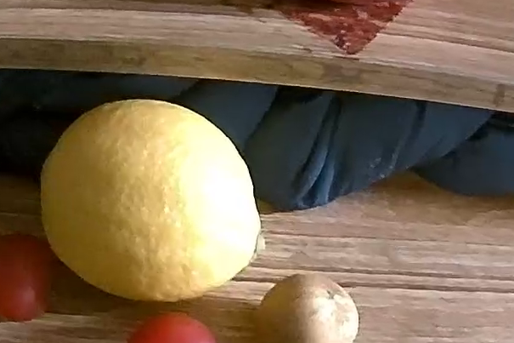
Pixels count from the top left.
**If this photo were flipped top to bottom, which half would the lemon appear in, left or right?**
Left

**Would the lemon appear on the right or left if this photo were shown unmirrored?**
Left

